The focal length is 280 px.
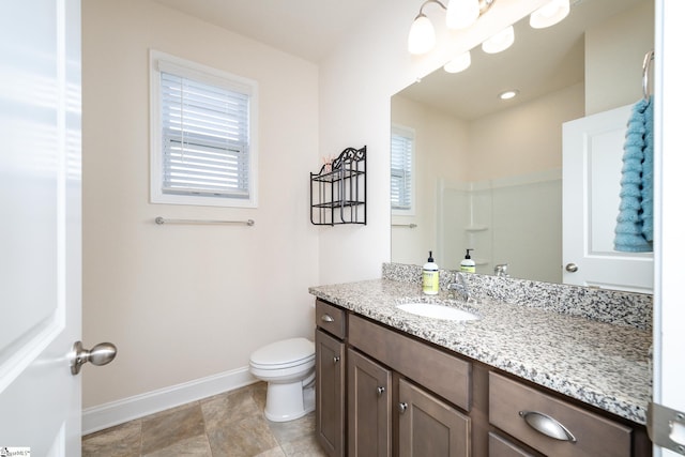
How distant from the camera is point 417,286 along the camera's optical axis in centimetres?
154

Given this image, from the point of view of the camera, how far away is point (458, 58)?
139 centimetres

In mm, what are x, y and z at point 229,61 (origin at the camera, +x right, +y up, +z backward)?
(-864, 1278, -2111)

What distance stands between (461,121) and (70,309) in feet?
5.32

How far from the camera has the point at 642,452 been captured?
0.50m

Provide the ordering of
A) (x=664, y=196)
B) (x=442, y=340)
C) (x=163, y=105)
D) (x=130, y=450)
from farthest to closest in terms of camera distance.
(x=163, y=105) > (x=130, y=450) > (x=442, y=340) > (x=664, y=196)

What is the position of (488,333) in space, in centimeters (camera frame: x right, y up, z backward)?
(44, -32, -83)

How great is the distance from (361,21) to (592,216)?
192 cm

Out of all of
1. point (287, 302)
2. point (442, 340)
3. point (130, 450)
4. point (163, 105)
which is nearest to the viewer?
point (442, 340)

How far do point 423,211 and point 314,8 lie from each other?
1.58 m

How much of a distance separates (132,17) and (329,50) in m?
1.37

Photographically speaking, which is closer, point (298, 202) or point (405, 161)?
point (405, 161)

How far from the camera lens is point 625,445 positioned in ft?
1.66

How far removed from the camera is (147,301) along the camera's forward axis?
5.97 feet

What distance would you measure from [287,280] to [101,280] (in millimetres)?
1217

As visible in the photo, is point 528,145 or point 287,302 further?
point 287,302

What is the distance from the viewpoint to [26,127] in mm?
369

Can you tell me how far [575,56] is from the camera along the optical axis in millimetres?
1027

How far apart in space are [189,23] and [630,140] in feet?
8.29

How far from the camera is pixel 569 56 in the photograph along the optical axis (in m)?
1.04

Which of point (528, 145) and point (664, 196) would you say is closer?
point (664, 196)

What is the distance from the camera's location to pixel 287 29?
2090mm

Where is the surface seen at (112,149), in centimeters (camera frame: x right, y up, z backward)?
(-143, 49, -172)
